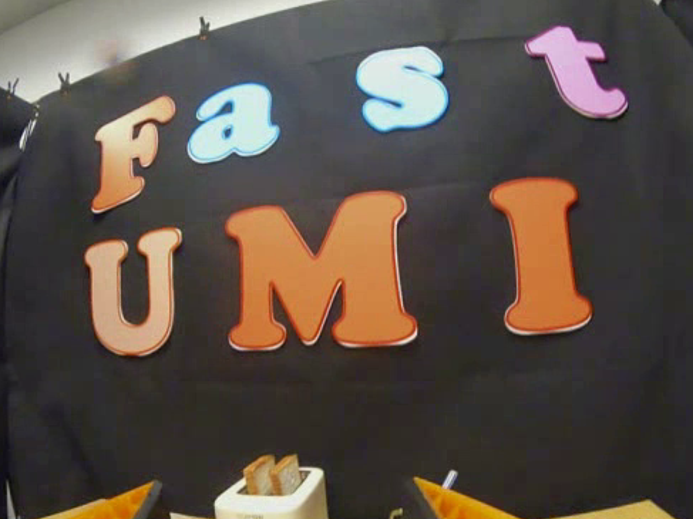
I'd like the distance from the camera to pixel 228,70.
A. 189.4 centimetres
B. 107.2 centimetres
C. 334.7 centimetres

B. 107.2 centimetres

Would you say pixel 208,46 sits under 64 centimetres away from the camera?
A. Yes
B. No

B. No

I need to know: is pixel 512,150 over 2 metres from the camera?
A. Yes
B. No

B. No

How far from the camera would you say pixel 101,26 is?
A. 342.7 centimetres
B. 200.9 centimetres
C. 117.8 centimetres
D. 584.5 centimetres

B. 200.9 centimetres

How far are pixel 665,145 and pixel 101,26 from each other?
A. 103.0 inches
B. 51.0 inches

A. 103.0 inches

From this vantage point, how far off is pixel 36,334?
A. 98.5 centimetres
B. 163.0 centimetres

A. 98.5 centimetres

